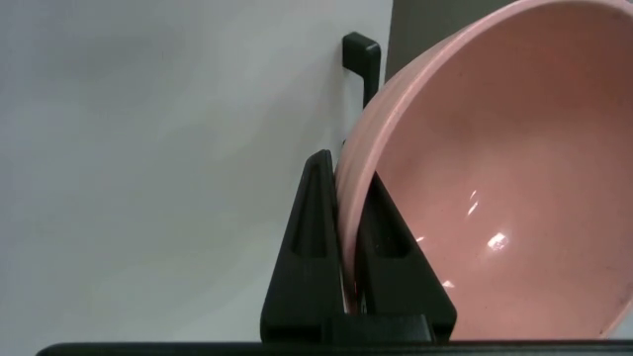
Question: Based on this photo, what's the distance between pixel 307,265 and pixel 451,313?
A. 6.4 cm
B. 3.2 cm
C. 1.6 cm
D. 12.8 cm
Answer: B. 3.2 cm

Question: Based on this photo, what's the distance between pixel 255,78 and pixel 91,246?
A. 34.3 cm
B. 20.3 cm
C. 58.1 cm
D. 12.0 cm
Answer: D. 12.0 cm

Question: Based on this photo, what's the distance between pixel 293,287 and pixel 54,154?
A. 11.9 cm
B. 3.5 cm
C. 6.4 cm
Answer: A. 11.9 cm

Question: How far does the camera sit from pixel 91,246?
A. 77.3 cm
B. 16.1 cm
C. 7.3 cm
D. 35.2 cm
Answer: B. 16.1 cm

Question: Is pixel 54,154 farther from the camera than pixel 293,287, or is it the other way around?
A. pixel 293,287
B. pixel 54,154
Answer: B. pixel 54,154

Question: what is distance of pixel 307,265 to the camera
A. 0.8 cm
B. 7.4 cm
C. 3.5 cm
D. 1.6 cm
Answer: B. 7.4 cm

